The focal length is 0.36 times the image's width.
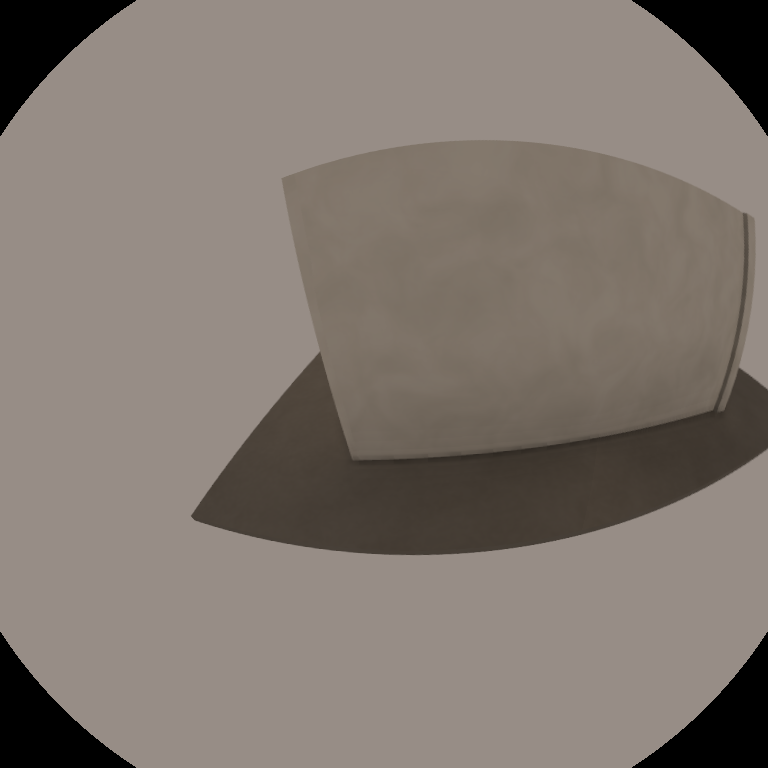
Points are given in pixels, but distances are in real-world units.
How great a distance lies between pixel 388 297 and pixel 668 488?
1.941 m

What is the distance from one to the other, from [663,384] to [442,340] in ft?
5.338

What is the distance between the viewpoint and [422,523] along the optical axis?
4.086ft

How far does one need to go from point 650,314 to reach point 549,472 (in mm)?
1119

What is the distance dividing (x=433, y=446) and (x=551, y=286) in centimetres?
111.5

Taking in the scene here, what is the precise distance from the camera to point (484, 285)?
3.758 ft

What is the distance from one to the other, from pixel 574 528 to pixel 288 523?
1.503m

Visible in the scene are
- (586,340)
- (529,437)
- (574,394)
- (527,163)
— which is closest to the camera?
(527,163)

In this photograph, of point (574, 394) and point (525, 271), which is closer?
point (525, 271)

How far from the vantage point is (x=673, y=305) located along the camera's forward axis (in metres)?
0.940

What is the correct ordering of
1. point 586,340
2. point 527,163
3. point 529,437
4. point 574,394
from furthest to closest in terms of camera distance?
1. point 529,437
2. point 574,394
3. point 586,340
4. point 527,163

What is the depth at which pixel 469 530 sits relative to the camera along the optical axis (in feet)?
3.775

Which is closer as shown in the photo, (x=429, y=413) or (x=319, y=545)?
(x=319, y=545)

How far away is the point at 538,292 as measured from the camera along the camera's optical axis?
1.113 m

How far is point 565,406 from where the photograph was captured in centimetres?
137.0

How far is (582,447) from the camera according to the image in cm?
141.1

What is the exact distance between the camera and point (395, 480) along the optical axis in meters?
1.545

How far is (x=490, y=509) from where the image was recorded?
122.9cm

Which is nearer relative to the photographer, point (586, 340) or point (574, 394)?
point (586, 340)

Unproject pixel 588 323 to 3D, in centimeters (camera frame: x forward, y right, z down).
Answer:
(112.9, 105.9, -31.3)

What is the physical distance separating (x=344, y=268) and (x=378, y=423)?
2.873 ft

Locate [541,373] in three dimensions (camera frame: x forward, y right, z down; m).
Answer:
(1.302, 0.839, -0.056)

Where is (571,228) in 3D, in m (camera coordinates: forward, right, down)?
(0.931, 0.876, -0.726)
